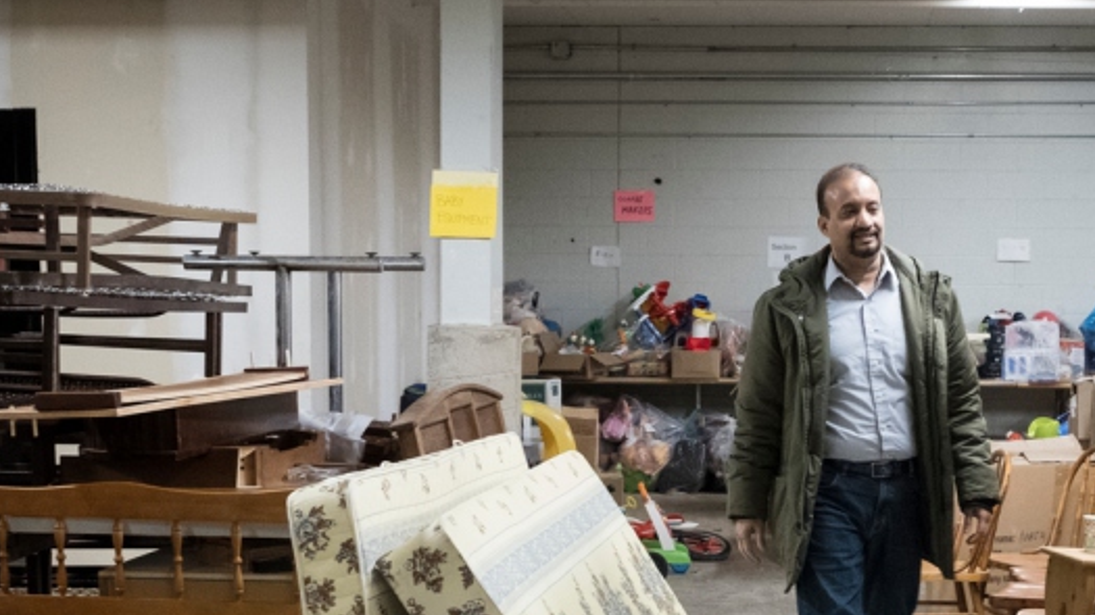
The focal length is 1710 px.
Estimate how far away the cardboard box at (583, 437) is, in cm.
963.3
